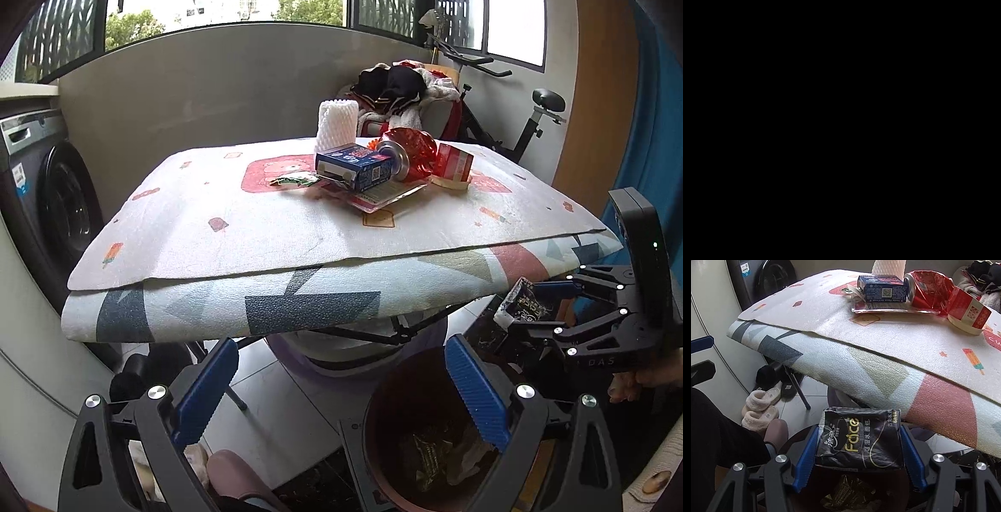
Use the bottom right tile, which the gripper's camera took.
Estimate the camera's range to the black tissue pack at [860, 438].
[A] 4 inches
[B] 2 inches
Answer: [A] 4 inches
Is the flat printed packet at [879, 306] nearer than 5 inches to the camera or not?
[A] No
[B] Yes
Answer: [A] No
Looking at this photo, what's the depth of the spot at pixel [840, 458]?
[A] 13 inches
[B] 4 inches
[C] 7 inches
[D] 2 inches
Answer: [B] 4 inches
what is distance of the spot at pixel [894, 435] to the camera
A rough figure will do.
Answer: 4 inches
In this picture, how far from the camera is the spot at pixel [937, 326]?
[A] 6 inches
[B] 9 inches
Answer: [B] 9 inches
